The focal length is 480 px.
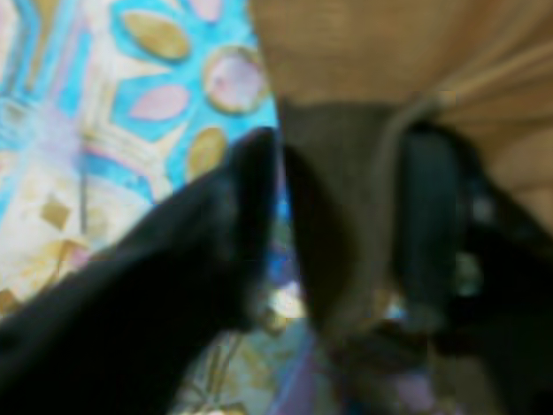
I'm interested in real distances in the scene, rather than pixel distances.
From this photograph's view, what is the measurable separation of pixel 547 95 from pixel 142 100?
103 millimetres

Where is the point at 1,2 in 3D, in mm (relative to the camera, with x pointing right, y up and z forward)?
(-68, 52, 131)

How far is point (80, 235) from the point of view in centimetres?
14.6

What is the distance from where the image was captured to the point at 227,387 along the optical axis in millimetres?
153

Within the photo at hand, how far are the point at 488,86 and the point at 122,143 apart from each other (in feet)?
0.315

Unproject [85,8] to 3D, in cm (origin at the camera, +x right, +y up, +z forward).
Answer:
(-4.7, 5.0, 12.7)

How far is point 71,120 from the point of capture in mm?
136

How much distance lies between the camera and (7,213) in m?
0.148

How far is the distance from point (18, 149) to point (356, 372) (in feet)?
0.364

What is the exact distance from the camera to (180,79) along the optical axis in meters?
0.127

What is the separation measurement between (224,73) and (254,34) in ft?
0.045

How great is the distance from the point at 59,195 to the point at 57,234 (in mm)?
12

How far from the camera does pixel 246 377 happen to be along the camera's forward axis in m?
0.151

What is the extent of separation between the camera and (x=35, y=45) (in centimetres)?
13.2

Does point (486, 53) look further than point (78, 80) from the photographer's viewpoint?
No

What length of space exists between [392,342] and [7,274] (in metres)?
0.113

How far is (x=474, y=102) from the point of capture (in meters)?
0.111

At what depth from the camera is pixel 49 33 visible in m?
0.131

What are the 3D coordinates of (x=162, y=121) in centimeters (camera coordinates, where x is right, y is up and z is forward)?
(-2.9, 2.3, 13.1)

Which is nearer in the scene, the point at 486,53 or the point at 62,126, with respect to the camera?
the point at 486,53

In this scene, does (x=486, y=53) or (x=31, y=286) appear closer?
(x=486, y=53)
